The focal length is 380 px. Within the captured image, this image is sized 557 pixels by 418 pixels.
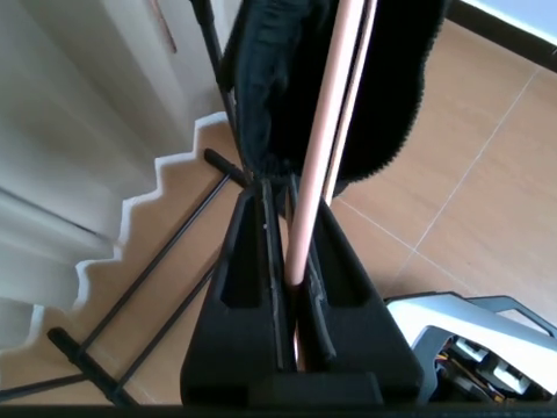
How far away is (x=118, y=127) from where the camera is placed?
986 millimetres

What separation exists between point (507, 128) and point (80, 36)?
132.2 cm

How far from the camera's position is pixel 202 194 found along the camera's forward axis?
129.2 cm

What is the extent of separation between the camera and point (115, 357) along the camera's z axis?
1.13 m

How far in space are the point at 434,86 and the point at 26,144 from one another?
1.30 m

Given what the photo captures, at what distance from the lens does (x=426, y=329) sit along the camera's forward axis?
900 millimetres

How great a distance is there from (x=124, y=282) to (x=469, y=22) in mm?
1537

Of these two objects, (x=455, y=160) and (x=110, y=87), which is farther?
(x=455, y=160)

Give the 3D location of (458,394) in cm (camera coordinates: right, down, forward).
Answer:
(41.2, 42.6, 89.7)

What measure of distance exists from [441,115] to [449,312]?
2.454 ft

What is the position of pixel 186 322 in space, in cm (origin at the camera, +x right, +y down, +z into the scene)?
(-28.7, 35.2, 116.0)

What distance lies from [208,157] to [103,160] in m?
0.42

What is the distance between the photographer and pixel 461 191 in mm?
1278

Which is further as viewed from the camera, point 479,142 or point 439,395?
point 479,142

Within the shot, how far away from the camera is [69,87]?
754 millimetres

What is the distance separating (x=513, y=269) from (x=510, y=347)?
15.02 inches

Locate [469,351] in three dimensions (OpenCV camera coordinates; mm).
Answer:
(464, 348, 958)

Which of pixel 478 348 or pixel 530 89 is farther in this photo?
pixel 530 89

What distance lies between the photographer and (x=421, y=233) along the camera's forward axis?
4.057ft

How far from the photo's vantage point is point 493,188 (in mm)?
1277

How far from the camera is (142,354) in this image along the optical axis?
112.6cm
